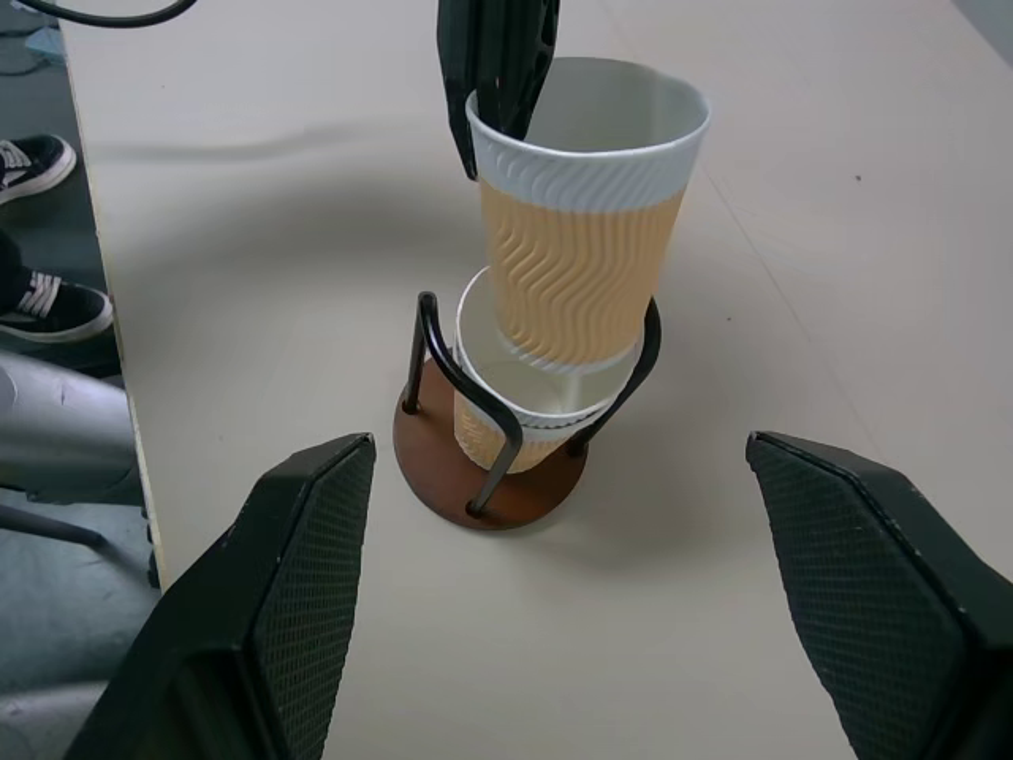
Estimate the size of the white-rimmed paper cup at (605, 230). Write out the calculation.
True span: about 9.9 cm
Edge pixels: (581, 60), (624, 357)
Span in pixels = sqrt((624 - 581)^2 + (357 - 60)^2) = 300 px
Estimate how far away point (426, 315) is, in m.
0.223
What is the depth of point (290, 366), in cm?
33.4
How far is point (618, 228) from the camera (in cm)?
17.2
